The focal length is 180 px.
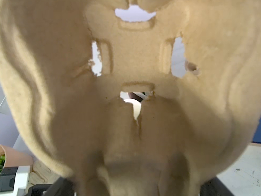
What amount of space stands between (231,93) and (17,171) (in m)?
0.391

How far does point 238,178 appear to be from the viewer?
43.8 centimetres

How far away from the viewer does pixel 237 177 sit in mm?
440

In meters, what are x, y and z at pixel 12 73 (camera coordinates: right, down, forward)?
(-0.040, -0.008, 0.061)

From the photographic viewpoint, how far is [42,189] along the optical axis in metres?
0.416

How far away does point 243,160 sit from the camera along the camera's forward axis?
17.53 inches

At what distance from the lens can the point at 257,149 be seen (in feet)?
1.447

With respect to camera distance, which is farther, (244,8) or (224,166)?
(224,166)

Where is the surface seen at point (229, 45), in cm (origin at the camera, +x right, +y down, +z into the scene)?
(3.6, -1.8, 6.2)

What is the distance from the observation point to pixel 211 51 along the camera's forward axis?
0.226 ft

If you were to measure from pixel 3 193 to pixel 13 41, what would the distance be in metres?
0.384

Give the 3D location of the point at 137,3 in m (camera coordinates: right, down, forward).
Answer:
(0.003, -0.032, 0.062)

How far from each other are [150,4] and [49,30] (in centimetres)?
3.9

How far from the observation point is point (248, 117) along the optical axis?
0.221 feet

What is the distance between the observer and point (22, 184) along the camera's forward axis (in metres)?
0.346

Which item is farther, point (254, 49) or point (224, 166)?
point (224, 166)

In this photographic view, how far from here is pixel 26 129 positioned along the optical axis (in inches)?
2.81

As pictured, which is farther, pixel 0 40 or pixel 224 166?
pixel 224 166

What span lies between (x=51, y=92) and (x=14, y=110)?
0.048 feet
